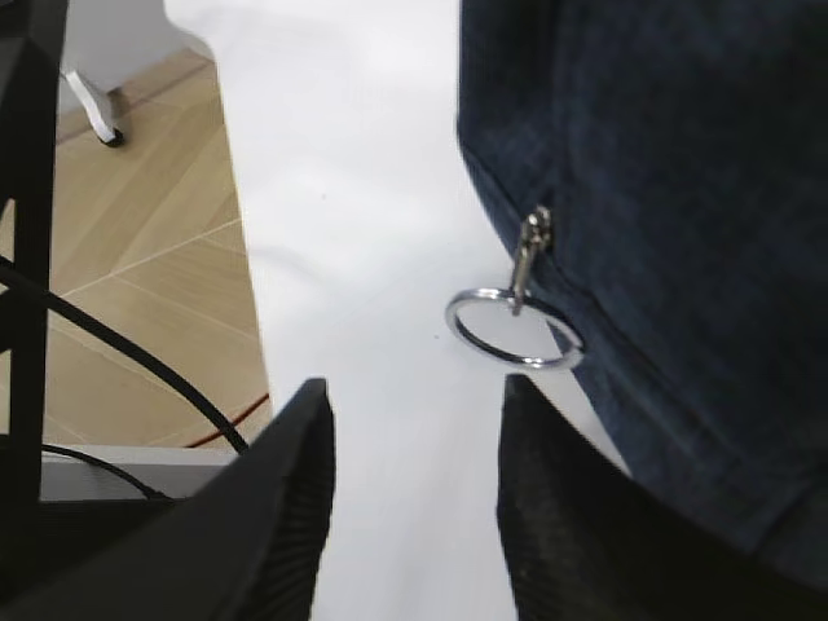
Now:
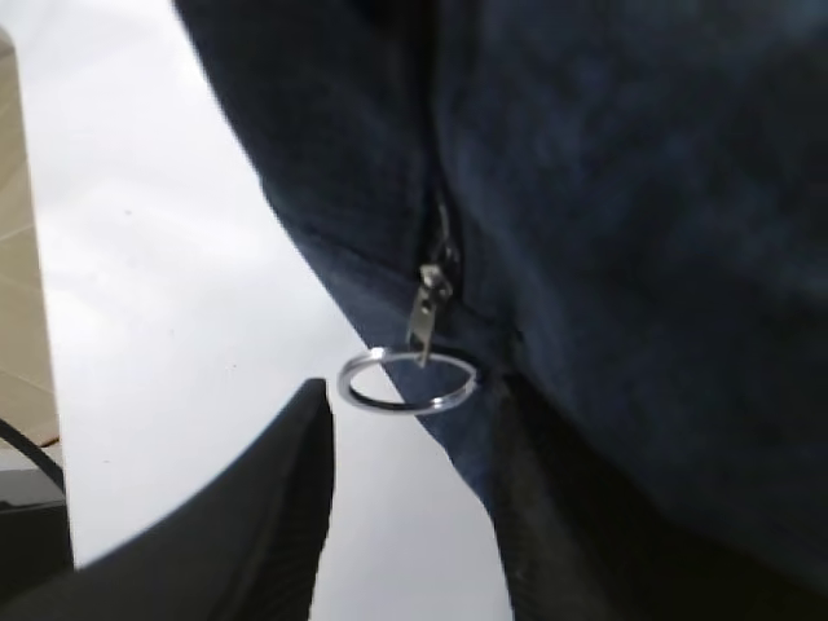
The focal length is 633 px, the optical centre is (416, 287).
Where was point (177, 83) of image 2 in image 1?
[363, 70]
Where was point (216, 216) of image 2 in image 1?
[405, 188]
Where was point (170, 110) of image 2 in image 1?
[357, 94]
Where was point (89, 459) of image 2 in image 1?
hidden
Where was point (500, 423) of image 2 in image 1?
on the gripper
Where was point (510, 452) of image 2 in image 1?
on the gripper
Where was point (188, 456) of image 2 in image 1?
[386, 409]
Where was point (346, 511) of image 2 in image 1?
hidden
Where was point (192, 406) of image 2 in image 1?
[388, 363]
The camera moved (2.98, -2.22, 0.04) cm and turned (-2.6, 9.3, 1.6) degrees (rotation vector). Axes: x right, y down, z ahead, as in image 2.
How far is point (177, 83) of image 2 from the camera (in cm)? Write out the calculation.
Match in image 1: (363, 70)
Lens distortion: small
Corrected for the turn = (363, 70) rotated by (2.6, -9.3, -1.6) degrees = (248, 34)
Disparity in x = 248 − 177 = 71 px
Pixels from centre = 248 − 416 = -168 px
Depth = (focal length × move right − pixels from centre × move ahead) ÷ disparity = (633 × 2.98 − (-168) × 0.04) ÷ 71 = (1886.34 − (-6.72)) ÷ 71 = 1893.06 ÷ 71 = 26.7 cm
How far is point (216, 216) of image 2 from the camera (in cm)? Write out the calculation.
Match in image 1: (405, 188)
Lens distortion: small
Corrected for the turn = (405, 188) rotated by (2.6, -9.3, -1.6) degrees = (297, 158)
Disparity in x = 297 − 216 = 81 px
Pixels from centre = 297 − 416 = -119 px
Depth = (focal length × move right − pixels from centre × move ahead) ÷ disparity = (633 × 2.98 − (-119) × 0.04) ÷ 81 = (1886.34 − (-4.76)) ÷ 81 = 1891.1 ÷ 81 = 23.3 cm
